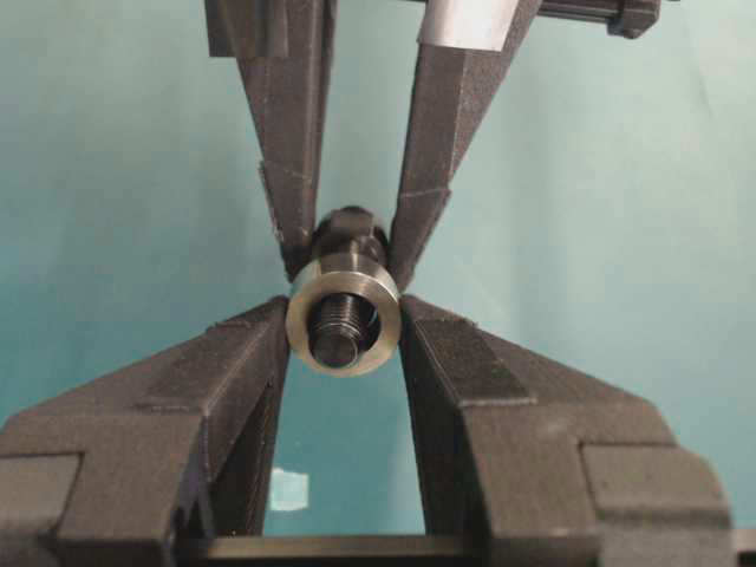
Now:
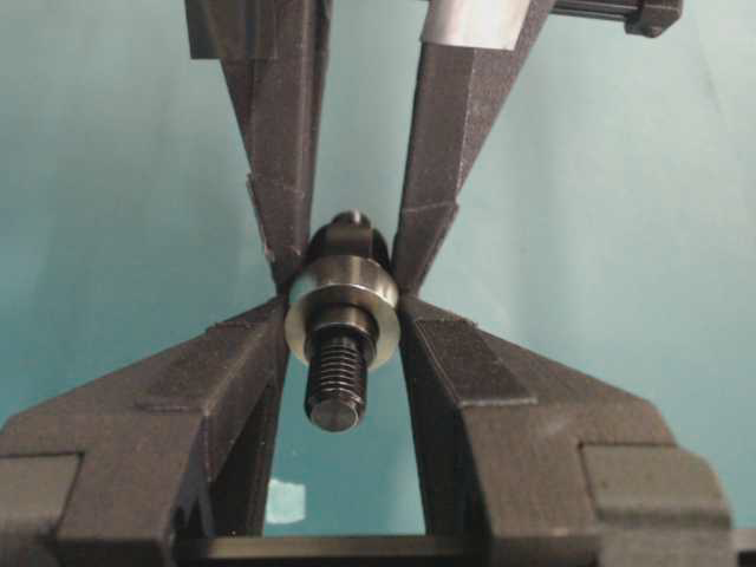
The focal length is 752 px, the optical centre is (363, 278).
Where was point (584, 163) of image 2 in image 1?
[582, 169]
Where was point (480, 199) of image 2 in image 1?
[480, 201]
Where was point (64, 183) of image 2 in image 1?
[78, 180]
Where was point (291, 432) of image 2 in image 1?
[294, 423]
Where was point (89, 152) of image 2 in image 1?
[102, 150]
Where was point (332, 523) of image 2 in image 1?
[333, 511]
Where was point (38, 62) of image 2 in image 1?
[54, 61]
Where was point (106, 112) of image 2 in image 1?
[120, 112]
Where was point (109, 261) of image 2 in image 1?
[121, 256]
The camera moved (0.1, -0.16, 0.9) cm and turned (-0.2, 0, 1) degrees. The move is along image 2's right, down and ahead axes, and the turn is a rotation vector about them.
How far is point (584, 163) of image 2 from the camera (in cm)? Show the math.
Same point in image 1: (582, 169)
Lens distortion: small
Corrected for the turn = (582, 169) rotated by (0.2, 0, -1) degrees = (580, 163)
Parallax in x = 580 - 584 = -4 px, too small to triangulate
Depth: about 32.1 cm
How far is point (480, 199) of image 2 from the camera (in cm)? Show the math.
Same point in image 1: (480, 201)
Lens distortion: small
Corrected for the turn = (480, 201) rotated by (0.2, 0, -1) degrees = (479, 196)
Parallax in y = 196 - 199 = -3 px, too small to triangulate
Depth: about 30.4 cm
